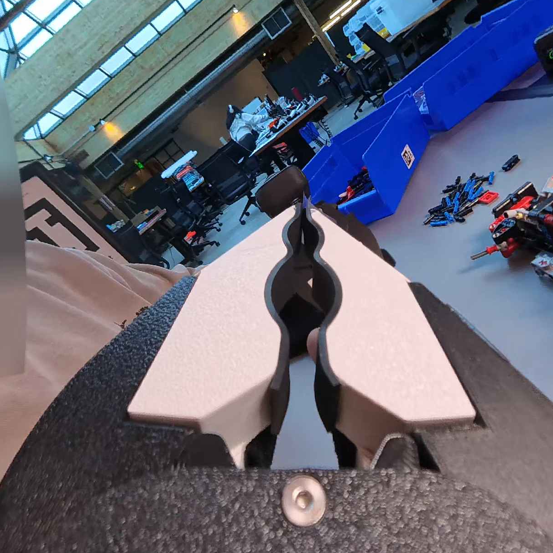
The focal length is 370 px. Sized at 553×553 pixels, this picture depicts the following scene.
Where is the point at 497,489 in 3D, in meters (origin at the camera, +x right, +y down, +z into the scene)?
(0.033, 0.031, 0.055)

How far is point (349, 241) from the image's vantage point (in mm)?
109

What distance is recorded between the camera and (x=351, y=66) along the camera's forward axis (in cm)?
427.3

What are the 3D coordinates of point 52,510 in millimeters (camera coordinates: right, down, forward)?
(-31, 32, 58)

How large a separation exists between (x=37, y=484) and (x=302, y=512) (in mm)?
39

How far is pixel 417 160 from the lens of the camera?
2.030ft

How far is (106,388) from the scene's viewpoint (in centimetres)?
7.4

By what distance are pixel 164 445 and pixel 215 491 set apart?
0.55 inches

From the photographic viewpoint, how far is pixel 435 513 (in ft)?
0.163

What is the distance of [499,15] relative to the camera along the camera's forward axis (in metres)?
0.692

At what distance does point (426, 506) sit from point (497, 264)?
0.321 meters

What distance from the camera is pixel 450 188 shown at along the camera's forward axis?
0.463 meters

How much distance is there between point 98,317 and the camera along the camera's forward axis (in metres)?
0.399

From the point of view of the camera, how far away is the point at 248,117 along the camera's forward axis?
3.995 m

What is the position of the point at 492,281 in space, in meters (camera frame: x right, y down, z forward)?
(0.188, 0.002, 0.303)
